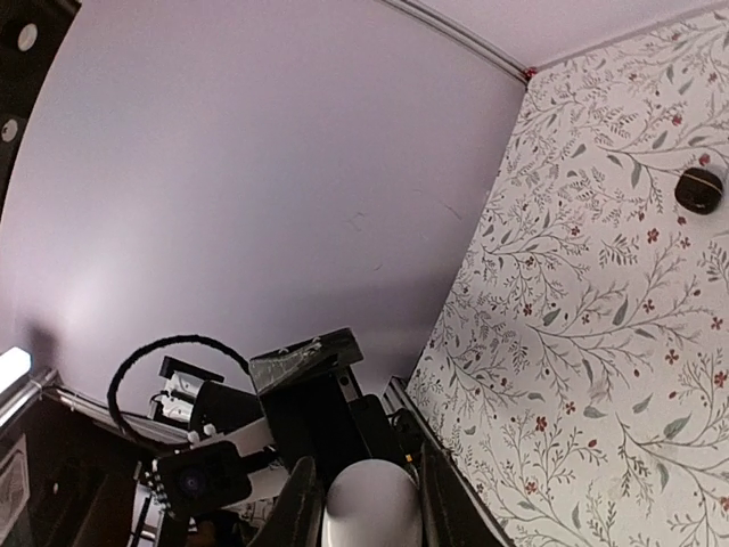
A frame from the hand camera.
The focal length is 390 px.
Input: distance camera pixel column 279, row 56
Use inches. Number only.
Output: 25.5
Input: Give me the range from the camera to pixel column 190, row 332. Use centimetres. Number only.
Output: 70.7
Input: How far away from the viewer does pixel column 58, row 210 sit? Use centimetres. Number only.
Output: 59.6
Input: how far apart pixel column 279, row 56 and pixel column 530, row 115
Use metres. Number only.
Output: 0.489
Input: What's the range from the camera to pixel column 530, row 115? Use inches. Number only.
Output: 25.8
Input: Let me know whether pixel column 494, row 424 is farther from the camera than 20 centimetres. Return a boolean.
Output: true
